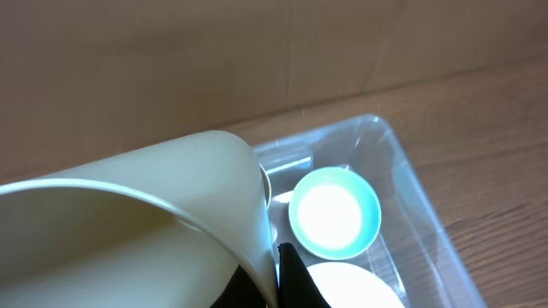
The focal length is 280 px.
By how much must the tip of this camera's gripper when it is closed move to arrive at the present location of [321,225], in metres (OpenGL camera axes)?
(0.067, -0.067, -0.302)

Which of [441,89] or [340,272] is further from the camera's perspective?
[441,89]

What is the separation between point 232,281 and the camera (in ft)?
0.22

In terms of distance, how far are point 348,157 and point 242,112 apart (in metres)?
0.19

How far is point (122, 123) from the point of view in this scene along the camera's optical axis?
1.373 ft

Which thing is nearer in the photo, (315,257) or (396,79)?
(315,257)

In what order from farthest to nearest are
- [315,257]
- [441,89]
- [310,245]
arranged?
1. [441,89]
2. [315,257]
3. [310,245]

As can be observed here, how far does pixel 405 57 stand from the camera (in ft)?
1.44

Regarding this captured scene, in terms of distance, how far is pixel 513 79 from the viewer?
521mm

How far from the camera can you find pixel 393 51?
1.373 ft

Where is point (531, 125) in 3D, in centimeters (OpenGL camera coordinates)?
(45.0, 5.2, -48.3)

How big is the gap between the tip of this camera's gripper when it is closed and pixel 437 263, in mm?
291

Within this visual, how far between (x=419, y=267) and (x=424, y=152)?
0.610 feet

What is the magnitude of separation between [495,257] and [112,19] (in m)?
0.57

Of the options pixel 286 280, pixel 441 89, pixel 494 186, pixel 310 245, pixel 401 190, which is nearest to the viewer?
pixel 286 280

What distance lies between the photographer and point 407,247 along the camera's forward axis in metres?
0.41

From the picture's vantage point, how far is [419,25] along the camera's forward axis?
1.242 ft

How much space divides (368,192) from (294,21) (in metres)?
0.23

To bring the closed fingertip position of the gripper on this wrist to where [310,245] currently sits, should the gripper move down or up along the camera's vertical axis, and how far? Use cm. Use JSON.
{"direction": "down", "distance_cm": 8.4}

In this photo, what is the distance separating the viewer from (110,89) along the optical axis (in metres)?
0.35

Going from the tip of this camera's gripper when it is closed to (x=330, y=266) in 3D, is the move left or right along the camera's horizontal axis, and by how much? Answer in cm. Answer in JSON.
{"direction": "right", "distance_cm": 7.5}

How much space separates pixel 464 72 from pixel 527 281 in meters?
0.36

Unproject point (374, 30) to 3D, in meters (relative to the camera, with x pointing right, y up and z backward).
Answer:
(0.131, 0.165, -0.365)

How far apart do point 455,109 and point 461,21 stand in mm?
164

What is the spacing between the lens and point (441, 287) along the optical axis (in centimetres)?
31.6

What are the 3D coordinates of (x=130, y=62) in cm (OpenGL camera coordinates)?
(-16.5, 10.6, -31.6)

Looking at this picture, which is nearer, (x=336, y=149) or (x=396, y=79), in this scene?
(x=336, y=149)
